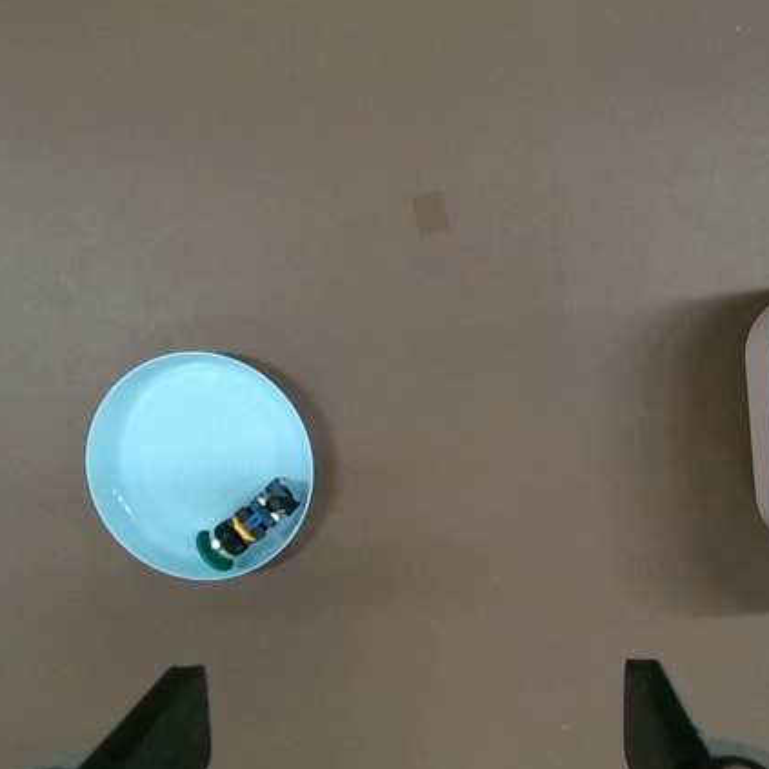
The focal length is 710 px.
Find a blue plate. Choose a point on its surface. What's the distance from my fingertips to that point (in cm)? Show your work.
Where the fingertips would meet: at (421, 676), depth ~ 16.4 cm
Blue plate: at (195, 429), depth ~ 57.1 cm
Forward = object depth - fingertip depth = 57.1 - 16.4 = 40.7 cm
Right of the fingertips ~ -20.9 cm
Down from the fingertips ~ -4.6 cm
Total distance = sqrt(forward**2 + right**2 + down**2) = sqrt(40.7**2 + (-20.9)**2 + (-4.6)**2) = 46.0 cm
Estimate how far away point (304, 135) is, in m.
0.541
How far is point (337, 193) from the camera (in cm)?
54.5
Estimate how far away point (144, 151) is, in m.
0.549
